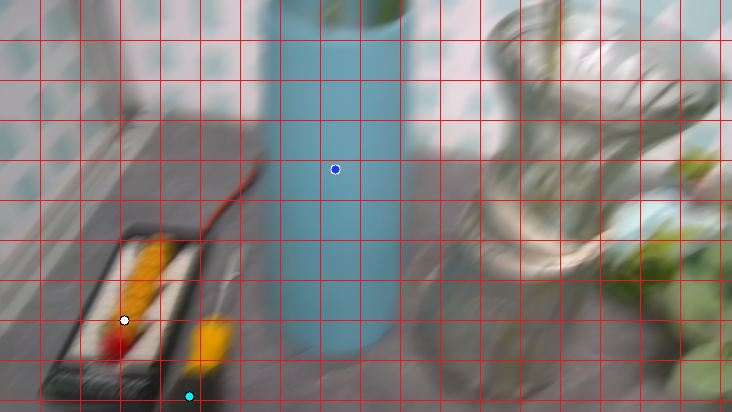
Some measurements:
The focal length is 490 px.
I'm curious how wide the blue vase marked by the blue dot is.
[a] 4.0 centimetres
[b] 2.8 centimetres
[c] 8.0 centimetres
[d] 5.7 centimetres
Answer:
[c]
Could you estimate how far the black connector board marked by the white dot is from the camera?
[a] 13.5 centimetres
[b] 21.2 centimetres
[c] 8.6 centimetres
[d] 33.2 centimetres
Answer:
[d]
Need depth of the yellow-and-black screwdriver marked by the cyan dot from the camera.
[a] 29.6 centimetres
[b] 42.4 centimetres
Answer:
[a]
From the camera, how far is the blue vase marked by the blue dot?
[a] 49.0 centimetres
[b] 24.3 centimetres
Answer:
[b]
